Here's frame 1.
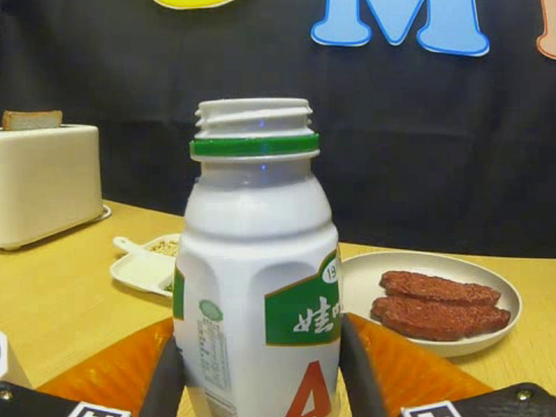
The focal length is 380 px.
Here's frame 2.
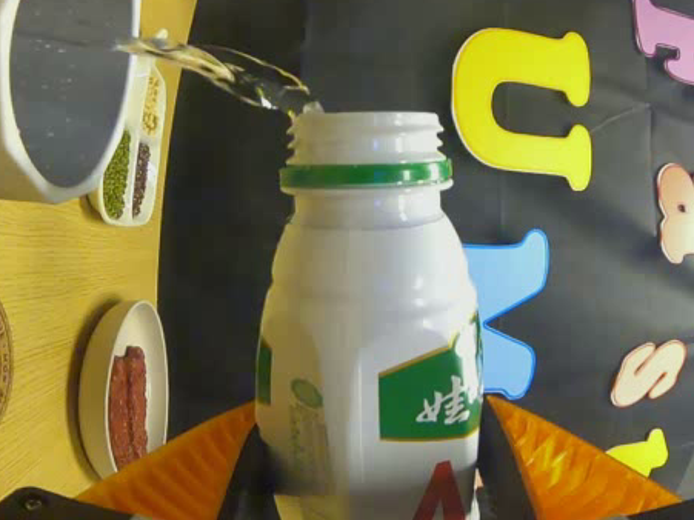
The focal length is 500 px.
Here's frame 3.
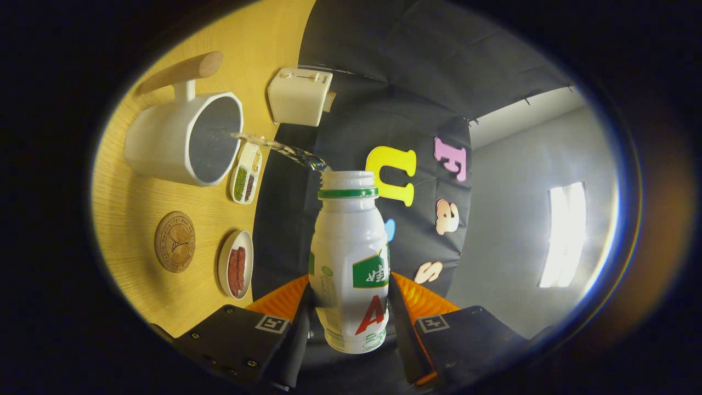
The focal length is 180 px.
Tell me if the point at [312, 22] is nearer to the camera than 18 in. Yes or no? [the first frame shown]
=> No
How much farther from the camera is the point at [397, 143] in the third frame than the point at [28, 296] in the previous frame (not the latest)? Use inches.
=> 28.5 in
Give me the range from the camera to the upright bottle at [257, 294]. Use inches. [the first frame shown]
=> 4.0 in
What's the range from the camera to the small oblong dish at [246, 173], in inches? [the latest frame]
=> 14.3 in
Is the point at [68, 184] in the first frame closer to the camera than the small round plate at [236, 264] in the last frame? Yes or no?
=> No
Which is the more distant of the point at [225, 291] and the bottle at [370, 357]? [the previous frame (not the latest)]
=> The point at [225, 291]
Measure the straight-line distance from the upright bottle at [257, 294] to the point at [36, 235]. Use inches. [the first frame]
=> 18.2 in
